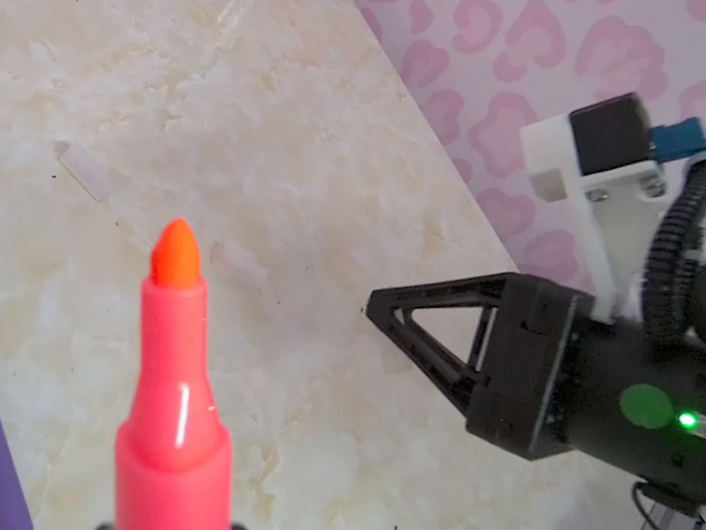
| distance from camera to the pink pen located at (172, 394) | 6.6 cm |
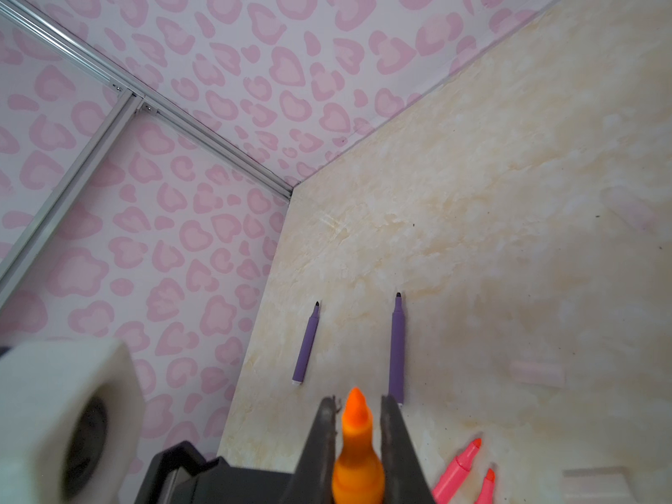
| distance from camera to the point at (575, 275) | 22.3 cm |
